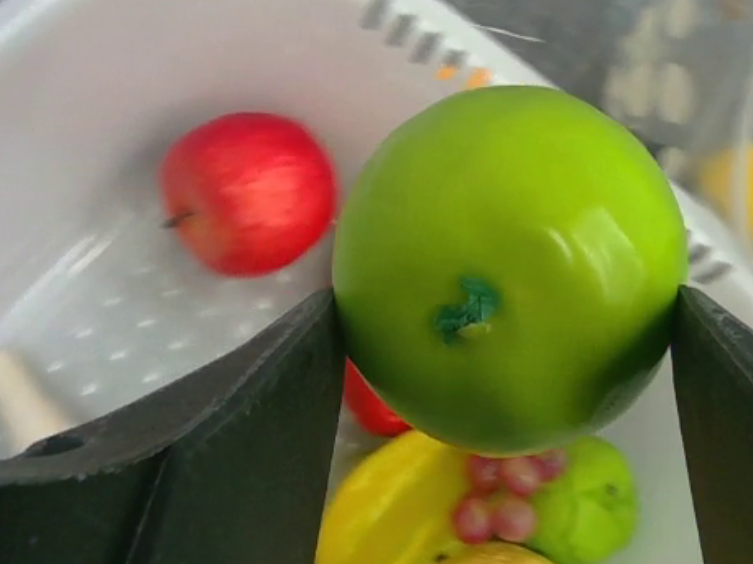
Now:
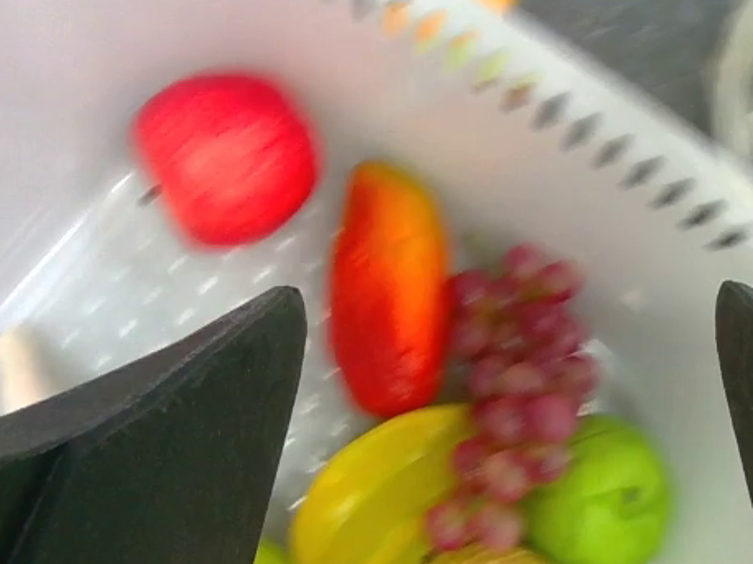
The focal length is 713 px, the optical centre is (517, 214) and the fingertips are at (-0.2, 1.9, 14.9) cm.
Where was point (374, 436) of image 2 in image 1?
[387, 451]
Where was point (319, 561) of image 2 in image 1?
out of view
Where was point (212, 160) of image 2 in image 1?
[265, 190]
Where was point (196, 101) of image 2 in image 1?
[248, 137]
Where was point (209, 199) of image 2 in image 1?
[255, 227]
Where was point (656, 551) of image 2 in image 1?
[630, 538]
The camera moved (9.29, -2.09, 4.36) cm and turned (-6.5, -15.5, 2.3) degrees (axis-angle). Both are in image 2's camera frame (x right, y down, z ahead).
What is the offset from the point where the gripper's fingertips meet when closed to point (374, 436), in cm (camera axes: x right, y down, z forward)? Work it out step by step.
In image 1: (387, 451)
Lens distortion: small
With the camera's turn undone = (387, 451) rotated by (6.5, 15.5, -2.3) degrees = (590, 363)
Parallax in x = 590 - 374 = 216 px
Pixels from centre = 590 - 517 = 73 px
Depth = (focal length · move right - pixels from centre · move ahead) / parallax = (713 · 9.29 - 73 · 4.36) / 216 = (6623.77 - 318.28) / 216 = 6305.49 / 216 = 29.2 cm
Right of the camera = (x - centre x) · depth / focal length = (374 - 517) · 29.2 / 713 = -5.9 cm
Down from the camera = (y - centre y) · depth / focal length = (436 - 214) · 29.2 / 713 = 9.1 cm
Offset = (right, down, depth) - fingertips = (-5.9, 9.1, 29.2) - (-0.2, 1.9, 14.9) = (-5.7, 7.2, 14.3) cm
Between the fingers? no
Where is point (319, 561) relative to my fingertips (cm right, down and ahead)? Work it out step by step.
In image 1: out of view, so can't triangulate
Depth by eye ≈ 27.1 cm
Right of the camera = (x - centre x) · depth / focal length = (319 - 517) · 27.1 / 713 = -7.5 cm
Down from the camera = (y - centre y) · depth / focal length = (561 - 214) · 27.1 / 713 = 13.2 cm
Offset = (right, down, depth) - fingertips = (-7.5, 13.2, 27.1) - (-0.2, 1.9, 14.9) = (-7.3, 11.3, 12.2) cm
Between the fingers? no
